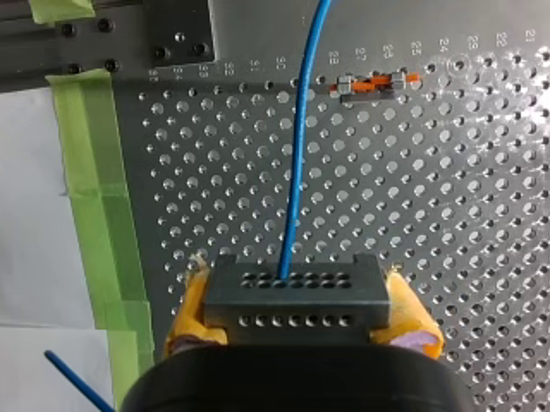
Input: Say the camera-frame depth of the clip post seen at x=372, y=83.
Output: 23.8 centimeters.
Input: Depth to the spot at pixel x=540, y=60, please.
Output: 37.2 centimeters.
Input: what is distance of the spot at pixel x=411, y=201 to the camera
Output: 40.3 centimeters.
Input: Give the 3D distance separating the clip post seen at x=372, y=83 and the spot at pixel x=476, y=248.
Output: 21.9 centimeters.
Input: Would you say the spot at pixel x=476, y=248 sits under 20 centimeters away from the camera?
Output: No.
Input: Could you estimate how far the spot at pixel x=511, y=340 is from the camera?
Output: 41.4 centimeters.
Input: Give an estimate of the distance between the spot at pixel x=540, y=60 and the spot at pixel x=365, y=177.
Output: 14.9 centimeters.
